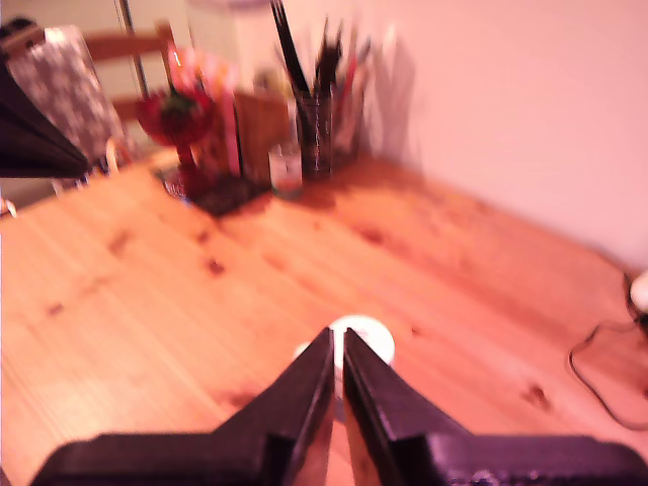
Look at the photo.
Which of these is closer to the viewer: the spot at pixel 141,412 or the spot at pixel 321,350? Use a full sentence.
Of the spot at pixel 321,350 and the spot at pixel 141,412, the one nearer the lens is the spot at pixel 321,350.
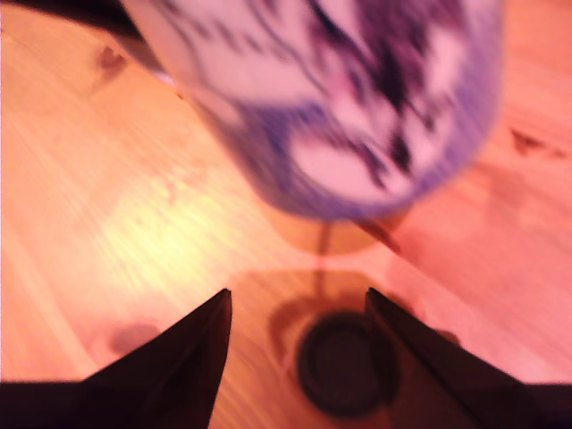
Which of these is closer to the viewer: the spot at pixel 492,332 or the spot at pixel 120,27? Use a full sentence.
Of the spot at pixel 120,27 and the spot at pixel 492,332, the one nearer the lens is the spot at pixel 120,27.
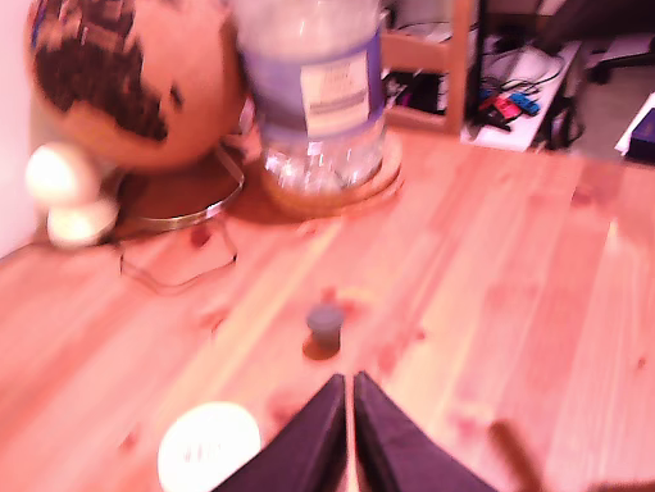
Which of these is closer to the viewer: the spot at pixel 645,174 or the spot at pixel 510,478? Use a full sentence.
Of the spot at pixel 510,478 and the spot at pixel 645,174, the one nearer the lens is the spot at pixel 510,478.
